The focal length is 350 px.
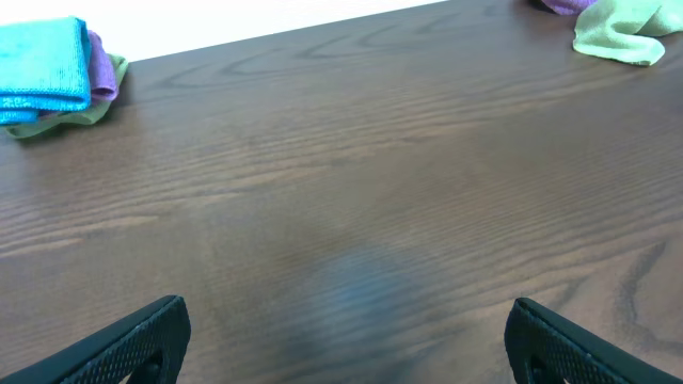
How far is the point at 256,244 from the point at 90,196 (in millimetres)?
180

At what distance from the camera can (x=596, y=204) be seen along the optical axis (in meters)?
0.286

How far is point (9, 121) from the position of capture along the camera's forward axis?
331 millimetres

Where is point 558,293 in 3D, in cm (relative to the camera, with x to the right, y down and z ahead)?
(14.5, 6.9, 23.4)

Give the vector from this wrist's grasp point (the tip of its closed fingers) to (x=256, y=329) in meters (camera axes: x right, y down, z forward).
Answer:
(-0.057, 0.056, 0.133)

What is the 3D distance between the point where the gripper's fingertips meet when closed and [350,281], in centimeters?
15.6

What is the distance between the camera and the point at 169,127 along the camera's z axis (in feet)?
1.295

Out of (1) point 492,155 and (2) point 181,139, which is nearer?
(1) point 492,155

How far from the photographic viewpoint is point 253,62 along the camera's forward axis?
0.497 m

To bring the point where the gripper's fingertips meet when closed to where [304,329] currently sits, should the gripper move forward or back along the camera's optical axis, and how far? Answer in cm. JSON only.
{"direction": "forward", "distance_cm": 13.1}

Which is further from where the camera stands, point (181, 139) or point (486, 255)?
point (181, 139)

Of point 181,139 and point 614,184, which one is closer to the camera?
point 614,184

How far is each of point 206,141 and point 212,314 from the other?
202 mm

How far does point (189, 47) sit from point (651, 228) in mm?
618

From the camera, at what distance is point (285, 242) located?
27.5 cm

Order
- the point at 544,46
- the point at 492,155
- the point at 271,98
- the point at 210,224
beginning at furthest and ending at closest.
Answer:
1. the point at 544,46
2. the point at 271,98
3. the point at 492,155
4. the point at 210,224

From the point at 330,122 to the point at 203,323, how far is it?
240mm

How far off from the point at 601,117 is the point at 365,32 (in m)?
0.352

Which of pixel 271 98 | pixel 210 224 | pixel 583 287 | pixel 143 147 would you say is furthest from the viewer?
pixel 271 98

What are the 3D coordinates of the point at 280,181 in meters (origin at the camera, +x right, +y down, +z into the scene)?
(-0.060, -0.010, 0.323)

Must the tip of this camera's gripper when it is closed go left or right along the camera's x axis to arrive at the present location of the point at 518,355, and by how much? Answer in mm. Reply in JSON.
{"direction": "right", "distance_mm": 46}

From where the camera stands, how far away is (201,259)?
268 mm

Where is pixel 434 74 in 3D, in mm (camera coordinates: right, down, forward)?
(117, -154, 448)

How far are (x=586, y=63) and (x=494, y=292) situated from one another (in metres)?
0.382

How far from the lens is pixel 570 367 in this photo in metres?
0.069

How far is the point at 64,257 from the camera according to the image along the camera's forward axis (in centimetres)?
27.5

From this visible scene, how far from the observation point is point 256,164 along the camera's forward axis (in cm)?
34.1
